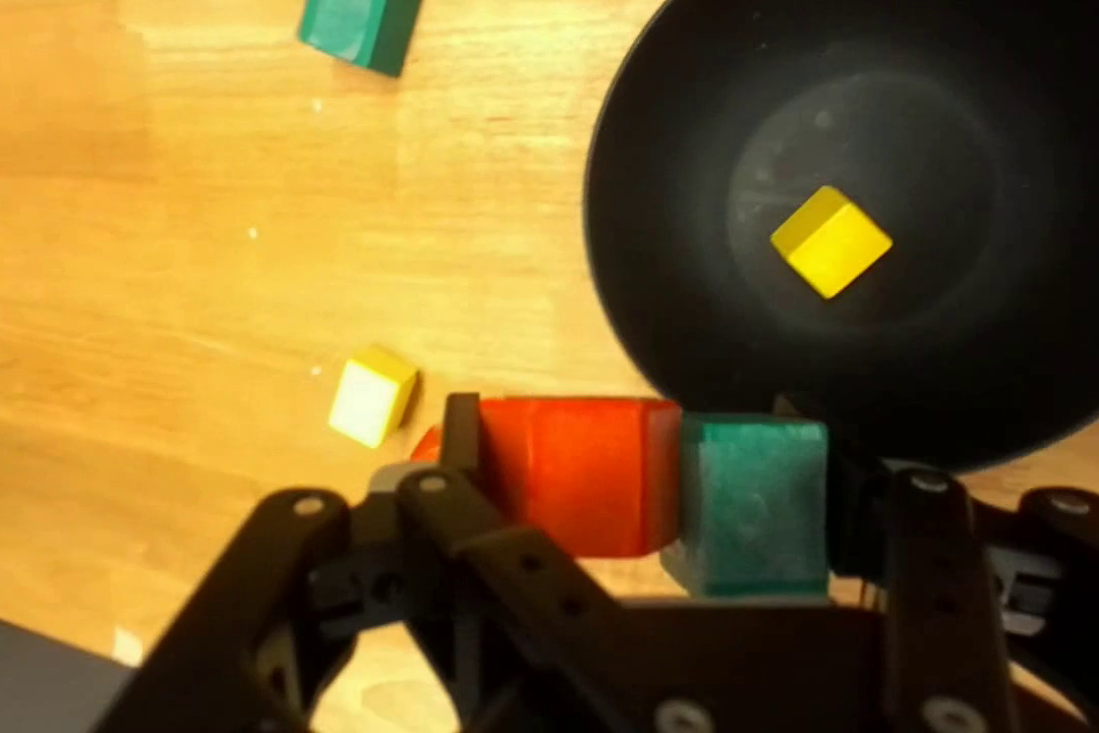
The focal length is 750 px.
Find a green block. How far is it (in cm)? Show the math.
Position in the image: (747, 551)
Edge pixels: (681, 505), (824, 505)
Span in pixels = 824 - 681 = 143 px
True span: about 2.6 cm
Distance = focal length * true span / span in pixels = 750 * 2.6 / 143 = 13.6 cm
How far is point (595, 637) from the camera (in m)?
0.079
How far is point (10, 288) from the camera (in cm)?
45.2
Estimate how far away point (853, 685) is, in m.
0.082
